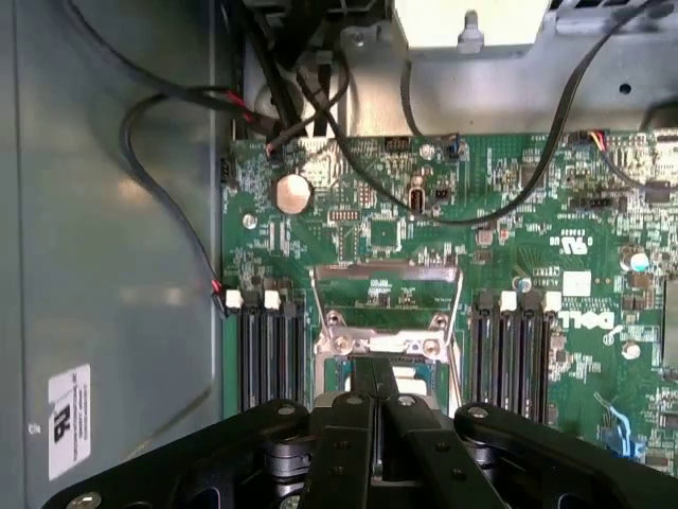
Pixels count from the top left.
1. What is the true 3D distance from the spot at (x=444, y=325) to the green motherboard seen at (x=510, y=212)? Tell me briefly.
About 66 mm apart.
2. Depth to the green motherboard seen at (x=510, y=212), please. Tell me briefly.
209 mm from the camera.
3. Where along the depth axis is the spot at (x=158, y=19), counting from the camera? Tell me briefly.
Around 172 mm.
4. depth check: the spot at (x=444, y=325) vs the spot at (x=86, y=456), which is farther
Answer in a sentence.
The spot at (x=444, y=325) is further away.
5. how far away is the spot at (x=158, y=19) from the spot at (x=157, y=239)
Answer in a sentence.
They're about 92 mm apart.
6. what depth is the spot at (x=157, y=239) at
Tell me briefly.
173 mm from the camera.
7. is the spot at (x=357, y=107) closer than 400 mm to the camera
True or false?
true
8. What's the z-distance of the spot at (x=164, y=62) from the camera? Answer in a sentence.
I'd say 177 mm.
